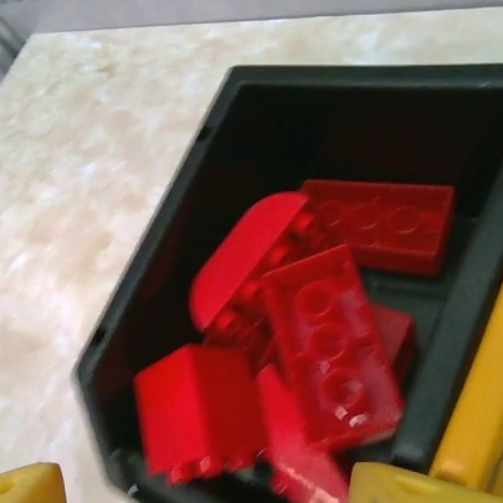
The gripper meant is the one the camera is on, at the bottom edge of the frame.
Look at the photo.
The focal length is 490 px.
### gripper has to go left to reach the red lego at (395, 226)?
No

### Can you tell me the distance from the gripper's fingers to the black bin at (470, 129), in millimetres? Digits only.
146

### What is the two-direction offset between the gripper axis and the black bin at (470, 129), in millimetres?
89 right; 54 up

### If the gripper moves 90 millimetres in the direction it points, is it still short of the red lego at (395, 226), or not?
Yes

